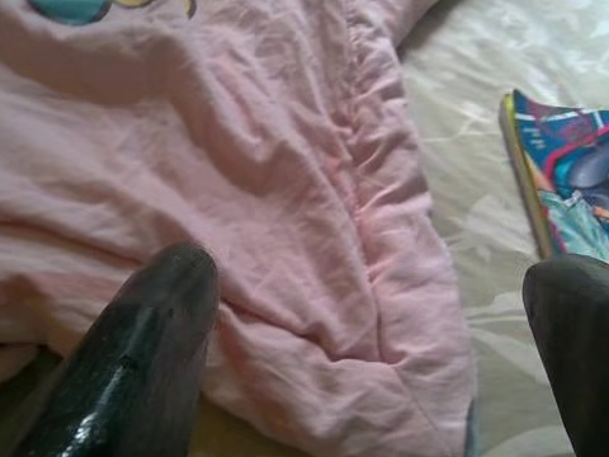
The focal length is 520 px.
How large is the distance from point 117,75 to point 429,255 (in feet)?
0.603

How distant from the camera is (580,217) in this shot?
0.989ft

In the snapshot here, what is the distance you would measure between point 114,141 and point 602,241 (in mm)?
273

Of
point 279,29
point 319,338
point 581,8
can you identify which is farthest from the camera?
point 581,8

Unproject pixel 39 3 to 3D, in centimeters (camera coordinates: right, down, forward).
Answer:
(-14.0, -12.0, 28.3)

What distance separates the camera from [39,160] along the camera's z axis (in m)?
0.227

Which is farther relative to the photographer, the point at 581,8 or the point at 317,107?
the point at 581,8

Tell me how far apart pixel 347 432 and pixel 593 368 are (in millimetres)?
146

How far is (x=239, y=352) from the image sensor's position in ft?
0.686

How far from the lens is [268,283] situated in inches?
8.92

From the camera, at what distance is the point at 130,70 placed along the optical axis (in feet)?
0.882

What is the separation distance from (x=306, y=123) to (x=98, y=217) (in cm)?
12.4

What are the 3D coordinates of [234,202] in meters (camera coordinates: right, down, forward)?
(-0.034, -0.012, 0.248)

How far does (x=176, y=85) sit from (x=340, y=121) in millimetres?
91

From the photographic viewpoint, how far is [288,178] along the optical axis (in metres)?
0.259

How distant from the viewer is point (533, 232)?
0.301m

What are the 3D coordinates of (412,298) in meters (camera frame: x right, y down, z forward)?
(0.052, 0.034, 0.242)

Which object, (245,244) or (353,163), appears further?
(353,163)

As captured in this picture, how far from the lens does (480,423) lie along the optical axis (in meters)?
0.233

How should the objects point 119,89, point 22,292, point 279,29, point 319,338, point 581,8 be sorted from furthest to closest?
point 581,8
point 279,29
point 119,89
point 319,338
point 22,292

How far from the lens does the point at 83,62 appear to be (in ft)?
0.871

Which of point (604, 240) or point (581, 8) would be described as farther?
point (581, 8)

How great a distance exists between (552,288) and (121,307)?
0.233ft
